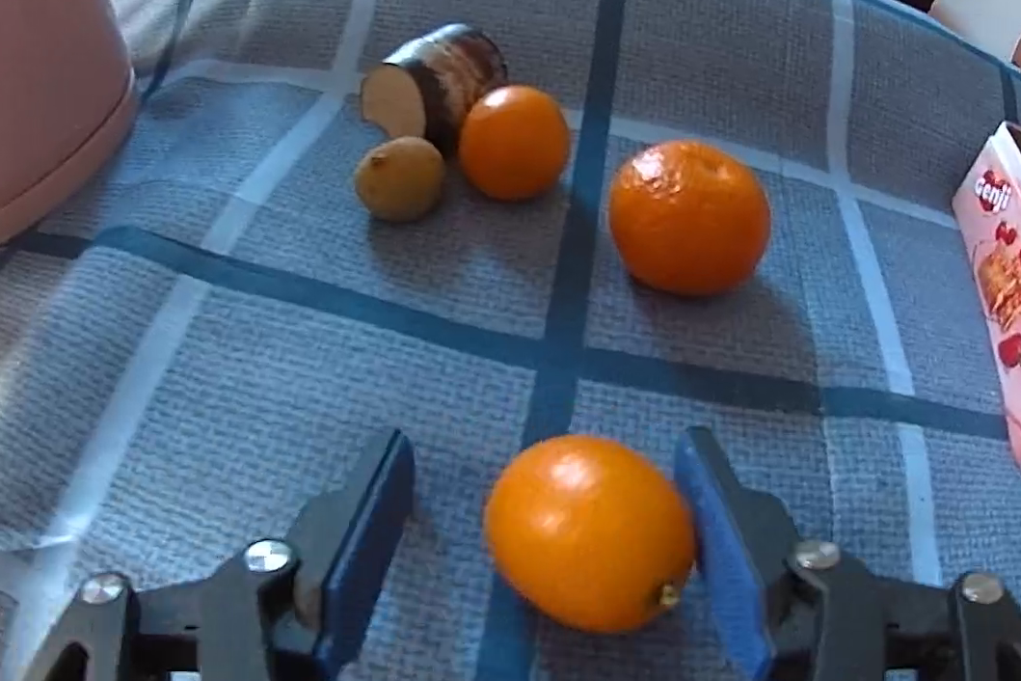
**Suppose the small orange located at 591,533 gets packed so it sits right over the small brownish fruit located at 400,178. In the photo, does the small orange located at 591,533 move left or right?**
left

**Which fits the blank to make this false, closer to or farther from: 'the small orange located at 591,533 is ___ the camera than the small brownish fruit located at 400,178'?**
farther from

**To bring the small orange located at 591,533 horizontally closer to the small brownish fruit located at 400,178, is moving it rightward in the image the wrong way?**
yes

